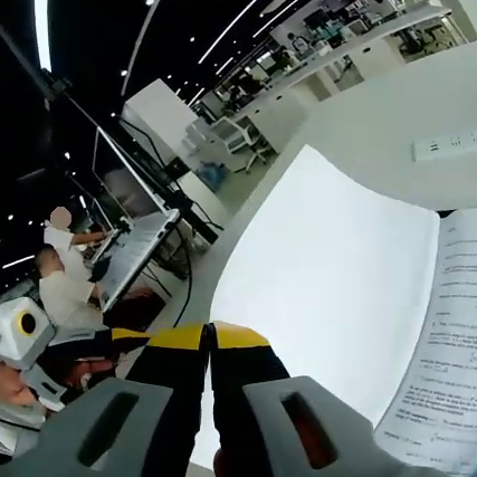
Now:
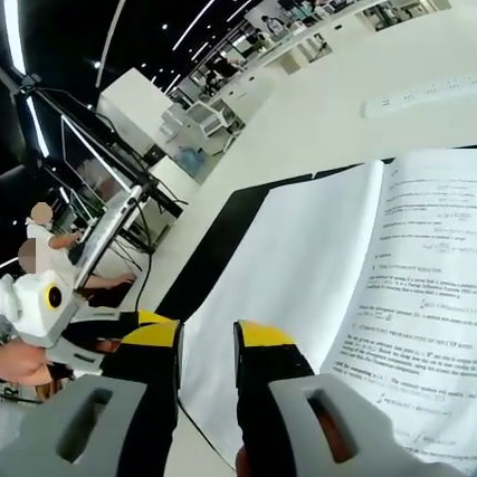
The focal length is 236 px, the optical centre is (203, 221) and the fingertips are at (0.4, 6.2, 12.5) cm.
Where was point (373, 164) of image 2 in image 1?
[430, 217]
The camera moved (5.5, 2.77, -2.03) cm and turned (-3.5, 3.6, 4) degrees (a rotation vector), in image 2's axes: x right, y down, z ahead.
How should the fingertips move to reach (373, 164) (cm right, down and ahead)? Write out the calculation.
Match in image 1: (430, 217)
Lens distortion: too large to triangulate
Depth ≈ 19.3 cm
Right of the camera ≈ 17.6 cm
Down from the camera ≈ -5.9 cm
From the fingertips = (right, down, depth) - fingertips = (17.6, -5.9, 19.3) - (0.4, 6.2, 12.5) = (17.2, -12.1, 6.8) cm
Between the fingers? no
